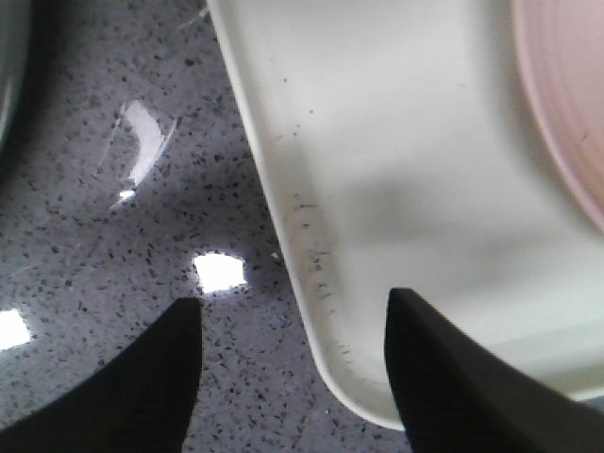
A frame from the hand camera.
In the left-right direction, the pink plate at pixel (559, 33) is displaced from the claw by 0.087 m right.
The gripper's vertical error to the pink plate at pixel (559, 33), expressed in its own frame, is 0.069 m up.
Depth-wise, along the approach, the pink plate at pixel (559, 33) lies in front of the fingers by 0.058 m.
